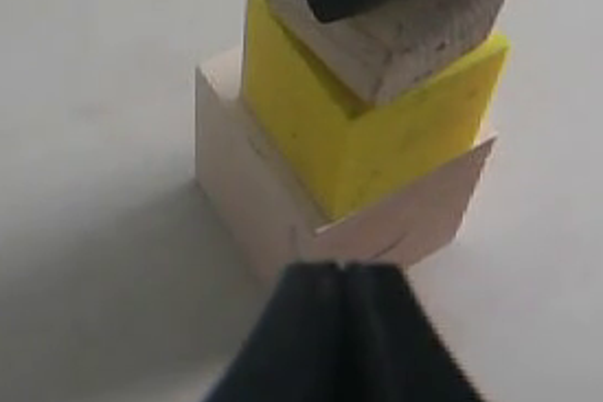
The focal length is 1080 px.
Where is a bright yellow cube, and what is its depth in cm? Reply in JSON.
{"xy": [356, 150], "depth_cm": 32.4}
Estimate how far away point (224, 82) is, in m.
0.383
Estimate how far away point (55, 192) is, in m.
0.440
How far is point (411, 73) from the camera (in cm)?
31.0
